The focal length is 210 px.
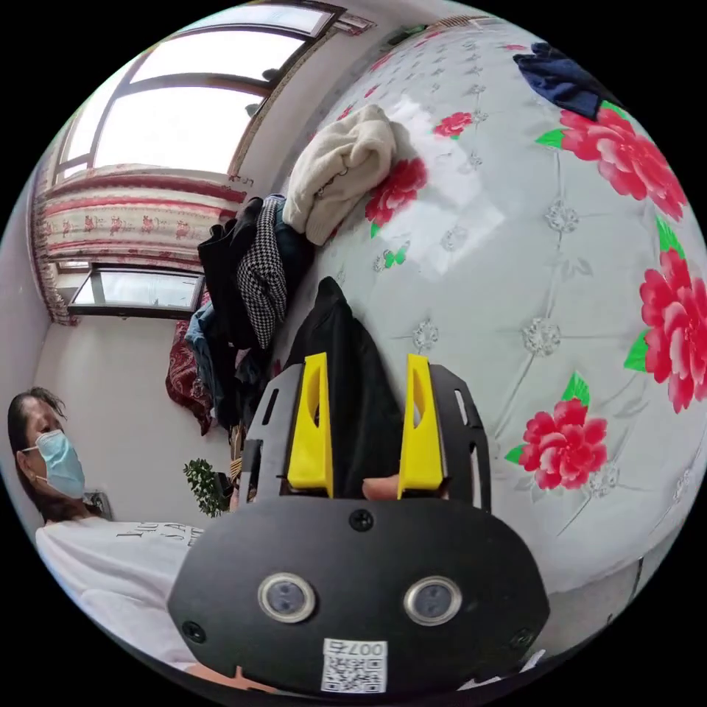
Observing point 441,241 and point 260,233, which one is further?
point 260,233

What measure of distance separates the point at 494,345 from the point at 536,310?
53 millimetres

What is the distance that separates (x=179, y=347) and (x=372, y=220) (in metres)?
1.915

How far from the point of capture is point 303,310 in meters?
0.539

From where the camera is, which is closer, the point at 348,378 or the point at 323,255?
the point at 348,378

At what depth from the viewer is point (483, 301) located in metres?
0.181

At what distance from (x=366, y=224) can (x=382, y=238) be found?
0.070 metres

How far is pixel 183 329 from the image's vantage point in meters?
1.495

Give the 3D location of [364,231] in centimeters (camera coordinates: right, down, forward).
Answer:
(1.7, -24.4, 34.8)

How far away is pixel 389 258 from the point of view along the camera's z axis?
0.292 m

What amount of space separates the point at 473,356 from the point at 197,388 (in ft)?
5.976

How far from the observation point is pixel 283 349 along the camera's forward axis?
2.145 ft

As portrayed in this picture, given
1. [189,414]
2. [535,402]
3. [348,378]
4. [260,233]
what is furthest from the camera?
[189,414]

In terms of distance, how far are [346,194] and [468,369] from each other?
0.406 metres

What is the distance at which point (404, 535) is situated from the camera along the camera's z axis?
40 millimetres

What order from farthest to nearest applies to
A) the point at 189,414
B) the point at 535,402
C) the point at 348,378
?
the point at 189,414, the point at 348,378, the point at 535,402

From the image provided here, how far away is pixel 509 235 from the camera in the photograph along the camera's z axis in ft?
0.502

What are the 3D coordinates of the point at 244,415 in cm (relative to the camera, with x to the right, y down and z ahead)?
(-62.6, 31.0, 104.6)

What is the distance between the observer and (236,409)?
1009 mm

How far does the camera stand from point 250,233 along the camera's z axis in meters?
0.376

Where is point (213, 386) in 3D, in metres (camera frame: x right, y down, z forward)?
(-0.585, 0.106, 0.738)

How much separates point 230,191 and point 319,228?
4.511ft
